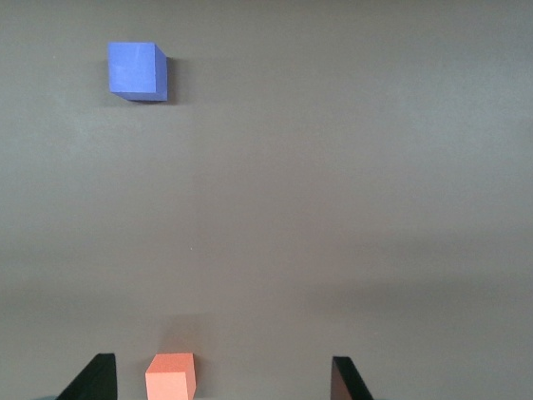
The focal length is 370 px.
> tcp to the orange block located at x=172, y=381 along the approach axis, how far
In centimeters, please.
35.6 cm.
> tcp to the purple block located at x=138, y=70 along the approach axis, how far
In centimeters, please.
32.2 cm.
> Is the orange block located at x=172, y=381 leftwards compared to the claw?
Yes.
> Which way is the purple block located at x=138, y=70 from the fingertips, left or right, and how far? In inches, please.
Left by 5.0 in.
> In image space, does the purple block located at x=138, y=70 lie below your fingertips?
No.
